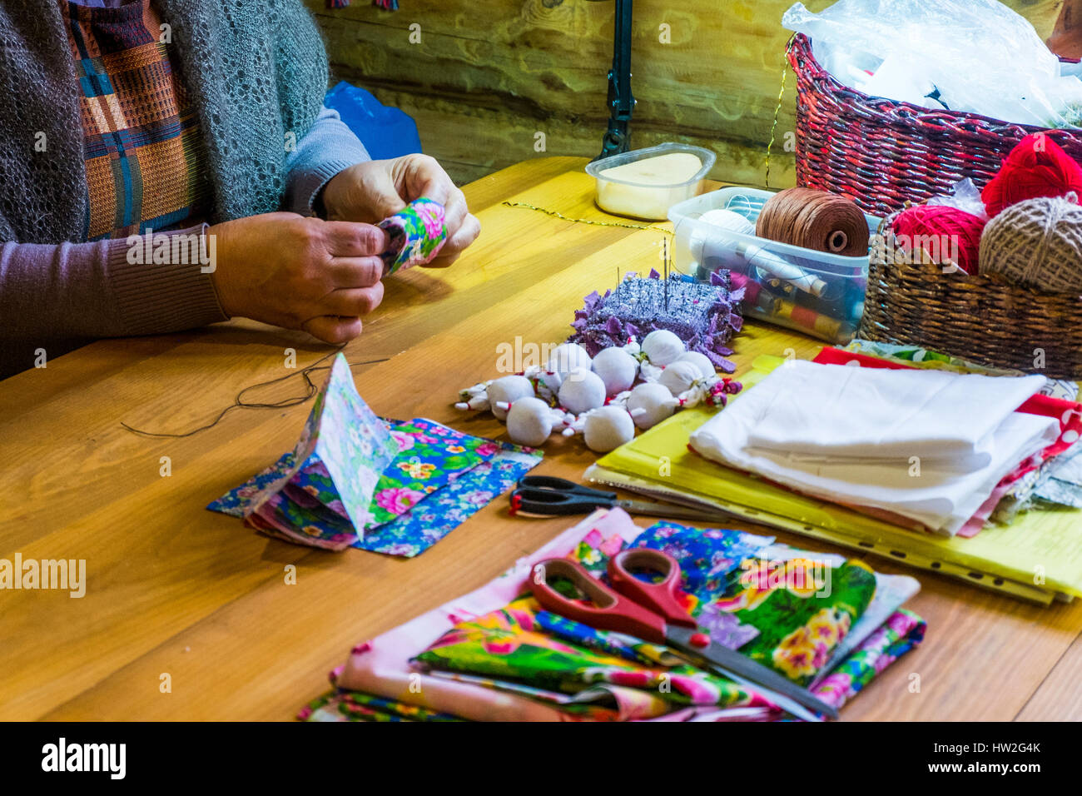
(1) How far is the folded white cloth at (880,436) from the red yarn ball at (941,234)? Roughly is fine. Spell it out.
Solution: Twenty-six centimetres
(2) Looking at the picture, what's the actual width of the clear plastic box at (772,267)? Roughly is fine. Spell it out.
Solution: Fourteen centimetres
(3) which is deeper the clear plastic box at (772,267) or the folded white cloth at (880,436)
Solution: The clear plastic box
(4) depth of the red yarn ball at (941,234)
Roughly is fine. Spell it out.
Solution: One hundred thirty centimetres
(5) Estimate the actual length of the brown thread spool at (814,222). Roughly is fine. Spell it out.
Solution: Ten centimetres
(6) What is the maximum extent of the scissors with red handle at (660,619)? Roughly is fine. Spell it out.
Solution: Twenty-one centimetres
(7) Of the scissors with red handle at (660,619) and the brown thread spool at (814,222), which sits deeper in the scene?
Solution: The brown thread spool
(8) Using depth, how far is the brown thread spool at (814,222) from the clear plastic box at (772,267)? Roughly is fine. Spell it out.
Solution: Five centimetres
